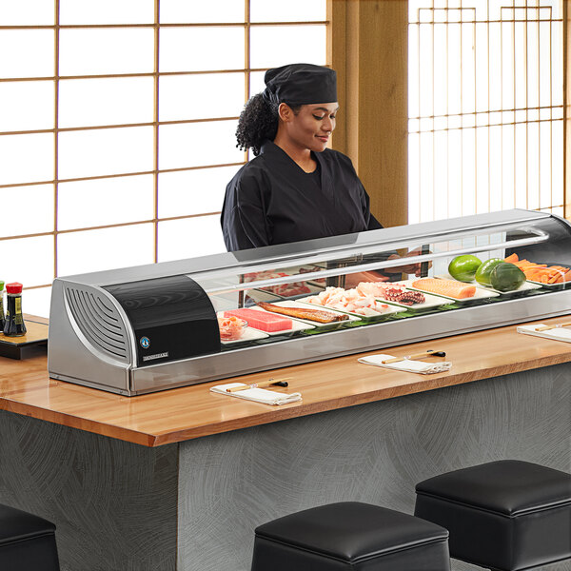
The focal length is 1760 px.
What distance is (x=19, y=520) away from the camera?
4.10 meters

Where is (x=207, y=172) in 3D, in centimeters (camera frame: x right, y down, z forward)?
(-39, -57, 893)

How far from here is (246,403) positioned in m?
4.35

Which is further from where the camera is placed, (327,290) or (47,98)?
(47,98)

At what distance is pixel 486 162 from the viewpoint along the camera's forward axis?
11622mm

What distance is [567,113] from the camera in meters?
12.5

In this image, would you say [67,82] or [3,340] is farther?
[67,82]

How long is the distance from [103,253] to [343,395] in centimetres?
401

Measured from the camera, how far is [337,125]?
31.5 ft

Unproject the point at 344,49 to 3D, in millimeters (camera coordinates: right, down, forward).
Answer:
(318, -1280, 9575)

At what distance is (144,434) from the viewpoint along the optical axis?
3888mm

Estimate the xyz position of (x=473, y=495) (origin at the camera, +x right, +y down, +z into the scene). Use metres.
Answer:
(0.46, 0.51, 4.31)

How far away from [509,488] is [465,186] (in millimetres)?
7228

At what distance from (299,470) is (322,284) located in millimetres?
908

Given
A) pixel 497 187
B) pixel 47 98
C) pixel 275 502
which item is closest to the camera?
pixel 275 502

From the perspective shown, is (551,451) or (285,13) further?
(285,13)

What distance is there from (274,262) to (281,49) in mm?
4285

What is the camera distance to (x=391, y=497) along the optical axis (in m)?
4.90

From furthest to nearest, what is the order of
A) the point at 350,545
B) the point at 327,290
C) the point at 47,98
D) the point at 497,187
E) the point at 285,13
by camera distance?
1. the point at 497,187
2. the point at 285,13
3. the point at 47,98
4. the point at 327,290
5. the point at 350,545

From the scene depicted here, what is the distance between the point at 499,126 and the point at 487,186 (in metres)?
0.40

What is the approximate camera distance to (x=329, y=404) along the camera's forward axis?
4400mm

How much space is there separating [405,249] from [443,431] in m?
0.82

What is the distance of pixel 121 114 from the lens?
8249mm
